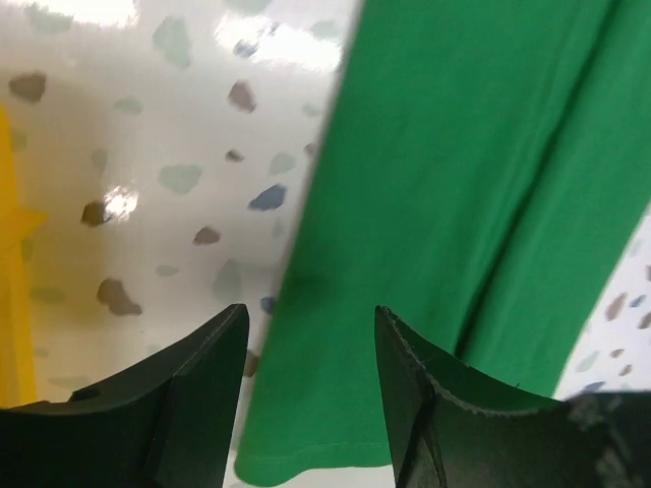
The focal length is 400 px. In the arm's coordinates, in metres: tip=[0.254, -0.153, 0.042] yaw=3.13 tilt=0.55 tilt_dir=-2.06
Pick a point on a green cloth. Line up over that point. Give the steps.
Green cloth: at (478, 198)
Where the gripper would land: (293, 278)
Gap right in the picture ≈ 0.090 m
Gap up in the picture ≈ 0.032 m
Picture right, in the arm's axes = (cos(yaw), sin(yaw)) = (cos(3.13), sin(3.13)) = (-1.000, 0.012)
Picture up, in the arm's axes = (-sin(yaw), cos(yaw)) = (-0.012, -1.000)
Move = gap right · picture right + gap up · picture up = 0.090 · (-1.000, 0.012) + 0.032 · (-0.012, -1.000) = (-0.090, -0.031) m
New position = tip + move = (0.254, -0.153) + (-0.090, -0.031) = (0.164, -0.184) m
Length of the move = √((-0.090)² + (-0.031)²) = 0.095 m
Lined up to begin with (within 0.02 m)? 0.095 ≥ 0.02, so no
